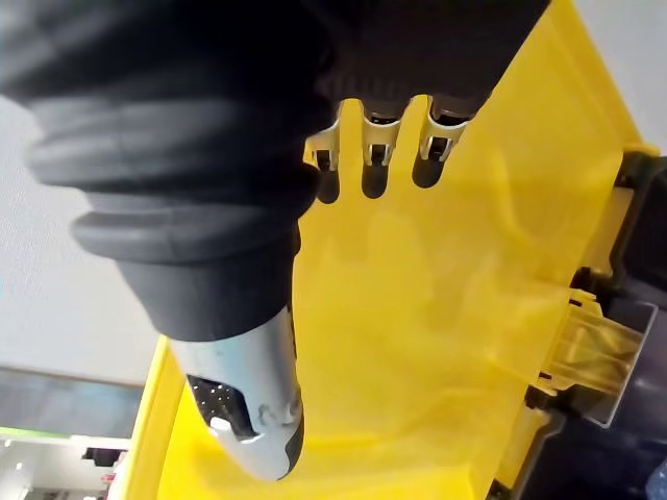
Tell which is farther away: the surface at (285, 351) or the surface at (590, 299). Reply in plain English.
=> Comparing the surface at (285, 351) with the surface at (590, 299), the object at greater depth is the surface at (590, 299).
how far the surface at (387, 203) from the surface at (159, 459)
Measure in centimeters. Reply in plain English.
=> Between the surface at (387, 203) and the surface at (159, 459), the distance is 18 cm.
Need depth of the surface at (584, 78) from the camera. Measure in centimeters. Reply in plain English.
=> The camera is separated from the surface at (584, 78) by 23 cm.
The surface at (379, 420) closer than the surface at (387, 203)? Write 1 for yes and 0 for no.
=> 0
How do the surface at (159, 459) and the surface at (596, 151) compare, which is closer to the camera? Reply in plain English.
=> Comparing how far the surface at (159, 459) and the surface at (596, 151) are from the camera, the nearer is the surface at (159, 459).
